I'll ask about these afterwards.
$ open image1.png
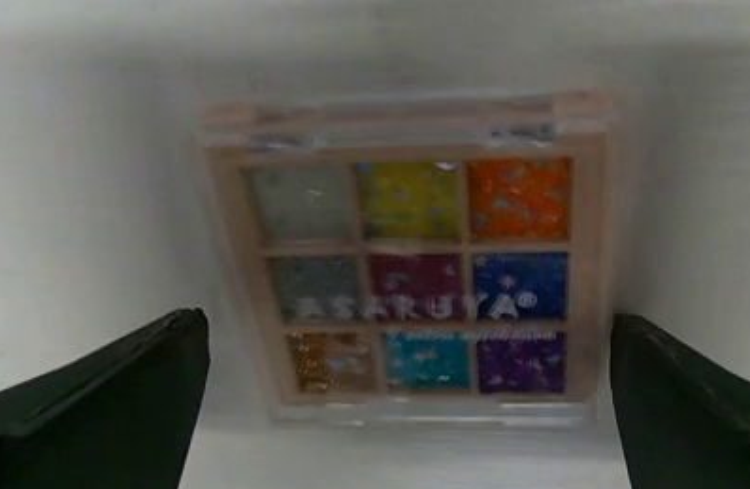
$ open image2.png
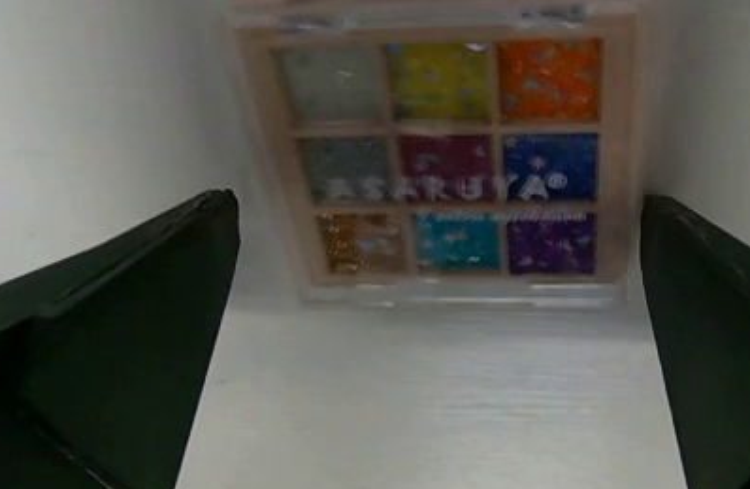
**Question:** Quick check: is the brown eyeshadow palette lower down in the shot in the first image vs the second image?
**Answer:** yes

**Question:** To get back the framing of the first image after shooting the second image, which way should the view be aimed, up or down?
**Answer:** up

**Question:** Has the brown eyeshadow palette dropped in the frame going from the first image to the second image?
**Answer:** no

